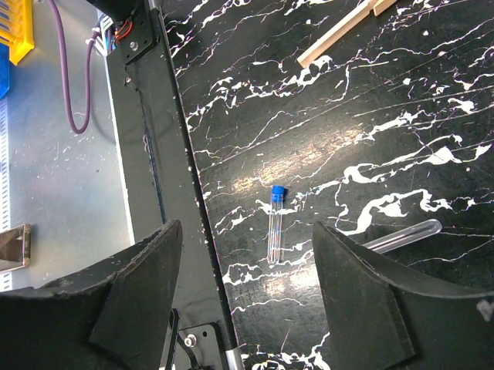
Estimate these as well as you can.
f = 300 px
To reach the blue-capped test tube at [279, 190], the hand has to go right.
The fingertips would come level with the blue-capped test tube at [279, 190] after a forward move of 0.13 meters.
